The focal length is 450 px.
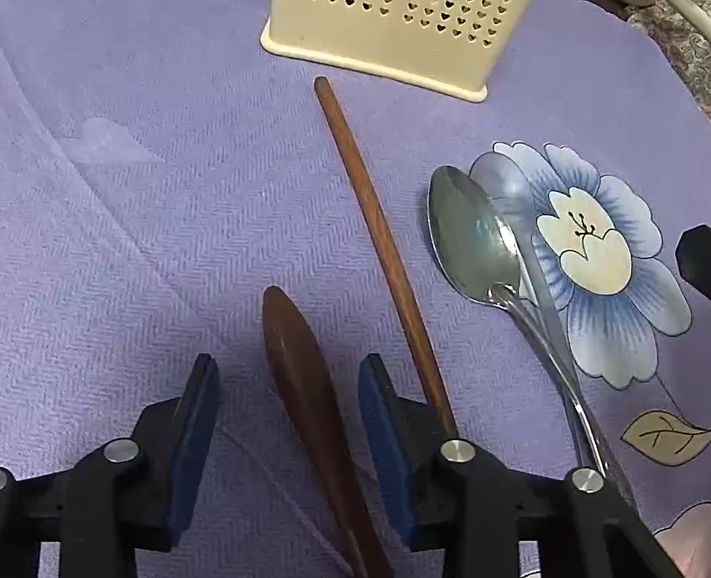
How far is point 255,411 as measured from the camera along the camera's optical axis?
0.124 m

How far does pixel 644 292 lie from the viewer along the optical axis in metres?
0.193

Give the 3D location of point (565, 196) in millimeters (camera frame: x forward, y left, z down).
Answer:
(213, -111, -45)

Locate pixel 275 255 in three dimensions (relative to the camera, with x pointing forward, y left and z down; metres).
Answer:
(0.152, 0.027, -0.011)

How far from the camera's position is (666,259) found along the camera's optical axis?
21.1cm

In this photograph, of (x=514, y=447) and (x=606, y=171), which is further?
(x=606, y=171)

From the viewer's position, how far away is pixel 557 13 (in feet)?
1.243

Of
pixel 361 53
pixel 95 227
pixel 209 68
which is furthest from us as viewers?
pixel 361 53

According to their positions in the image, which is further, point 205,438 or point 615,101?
point 615,101

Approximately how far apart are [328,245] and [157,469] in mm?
104

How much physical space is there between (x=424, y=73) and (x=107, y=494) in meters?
0.238

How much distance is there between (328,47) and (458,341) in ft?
0.541

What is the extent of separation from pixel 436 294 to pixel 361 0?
14.8 cm

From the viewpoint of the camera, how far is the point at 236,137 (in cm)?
17.5

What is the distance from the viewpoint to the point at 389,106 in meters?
0.212

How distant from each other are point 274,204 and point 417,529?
0.125m

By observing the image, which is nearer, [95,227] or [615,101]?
[95,227]

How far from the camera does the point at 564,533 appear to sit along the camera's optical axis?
6.5 cm

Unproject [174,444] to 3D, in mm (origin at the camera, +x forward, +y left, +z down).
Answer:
(79, 34, 31)

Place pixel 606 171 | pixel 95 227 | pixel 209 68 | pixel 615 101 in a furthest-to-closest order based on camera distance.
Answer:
1. pixel 615 101
2. pixel 606 171
3. pixel 209 68
4. pixel 95 227

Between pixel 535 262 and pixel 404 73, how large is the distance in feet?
0.408

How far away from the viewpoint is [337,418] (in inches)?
4.80

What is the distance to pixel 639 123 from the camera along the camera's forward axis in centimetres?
28.6
